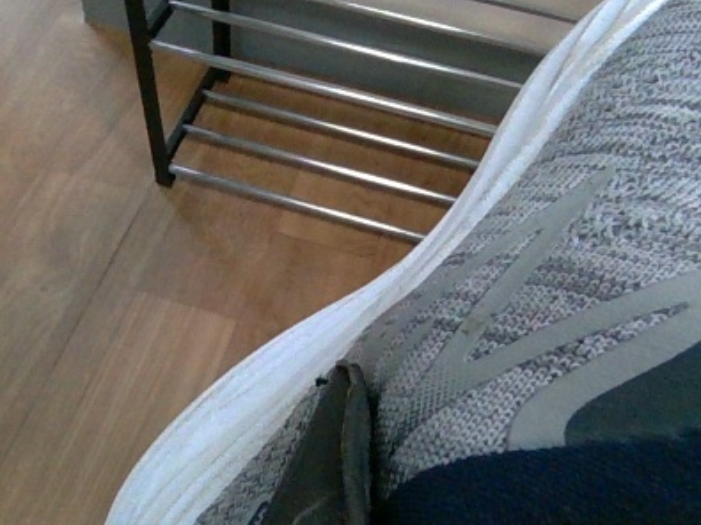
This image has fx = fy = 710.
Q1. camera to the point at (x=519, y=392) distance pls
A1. 7.3cm

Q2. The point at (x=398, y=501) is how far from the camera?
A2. 7.3cm

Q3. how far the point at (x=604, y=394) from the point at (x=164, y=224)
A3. 75.1cm

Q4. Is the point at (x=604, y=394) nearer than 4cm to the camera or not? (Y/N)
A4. N

